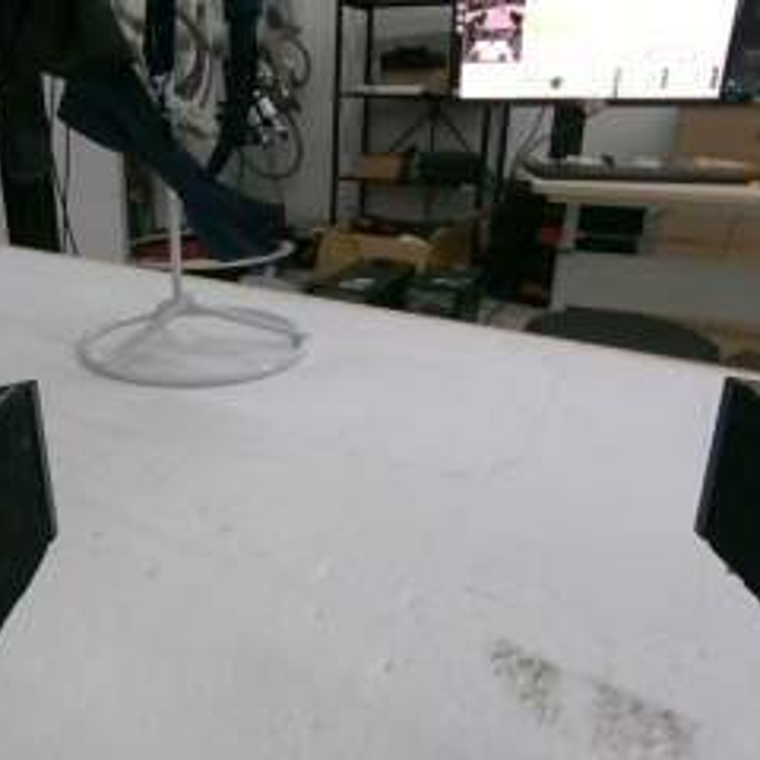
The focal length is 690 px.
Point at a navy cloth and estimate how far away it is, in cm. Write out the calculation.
Position in the image: (106, 109)
Edge pixels: (84, 81), (258, 255)
Size in the image = √((258 − 84)² + (255 − 81)²) = 246 px
Actual size ≈ 11.1 cm
Depth = focal length × actual size ÷ size in the image = 690 × 11.1 ÷ 246 = 31.1 cm
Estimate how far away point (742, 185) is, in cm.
137.5
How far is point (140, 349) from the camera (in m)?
0.41
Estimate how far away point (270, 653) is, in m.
0.19
